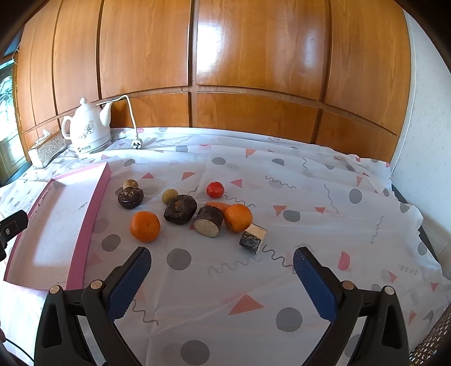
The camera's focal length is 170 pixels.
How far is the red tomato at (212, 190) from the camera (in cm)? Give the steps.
True span ≈ 3.1 cm
Edges: (206, 190), (224, 190)
Span in pixels = 224 − 206 = 18 px
Depth = focal length × true span ÷ span in pixels = 170 × 3.1 ÷ 18 = 29.3 cm
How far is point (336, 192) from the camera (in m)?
0.29
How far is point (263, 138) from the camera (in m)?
0.48
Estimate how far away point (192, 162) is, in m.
0.38
